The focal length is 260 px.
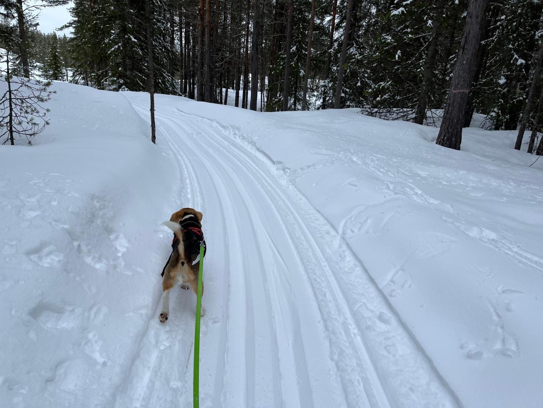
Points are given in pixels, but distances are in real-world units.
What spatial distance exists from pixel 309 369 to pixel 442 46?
19177 millimetres

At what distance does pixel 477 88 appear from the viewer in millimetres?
12203

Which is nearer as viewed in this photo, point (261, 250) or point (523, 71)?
point (261, 250)

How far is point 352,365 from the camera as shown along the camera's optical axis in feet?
8.21

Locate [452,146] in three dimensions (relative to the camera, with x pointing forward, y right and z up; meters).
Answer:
(9.16, 6.38, 2.02)

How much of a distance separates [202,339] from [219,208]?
2969 millimetres

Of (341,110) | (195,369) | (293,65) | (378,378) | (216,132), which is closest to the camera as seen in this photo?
(195,369)

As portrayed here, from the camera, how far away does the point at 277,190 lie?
6.30 m

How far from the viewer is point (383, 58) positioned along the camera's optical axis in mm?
13578

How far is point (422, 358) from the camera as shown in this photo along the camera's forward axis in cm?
259

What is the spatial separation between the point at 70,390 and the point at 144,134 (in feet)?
28.8

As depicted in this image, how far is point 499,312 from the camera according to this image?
104 inches

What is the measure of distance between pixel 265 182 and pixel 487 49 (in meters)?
14.6

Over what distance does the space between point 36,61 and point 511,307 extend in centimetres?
853

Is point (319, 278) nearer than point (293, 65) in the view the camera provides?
Yes

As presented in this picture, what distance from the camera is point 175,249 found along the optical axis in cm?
283

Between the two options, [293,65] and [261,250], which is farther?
[293,65]

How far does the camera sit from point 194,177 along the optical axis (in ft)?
22.3

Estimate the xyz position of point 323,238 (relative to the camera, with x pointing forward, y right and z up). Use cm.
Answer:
(450, 90, -60)

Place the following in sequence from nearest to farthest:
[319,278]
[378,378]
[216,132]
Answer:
[378,378], [319,278], [216,132]

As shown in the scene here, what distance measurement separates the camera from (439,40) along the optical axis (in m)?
13.3

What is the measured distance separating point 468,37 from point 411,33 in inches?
211

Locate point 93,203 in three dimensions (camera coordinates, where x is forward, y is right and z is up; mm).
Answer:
(3807, -2606, 6)
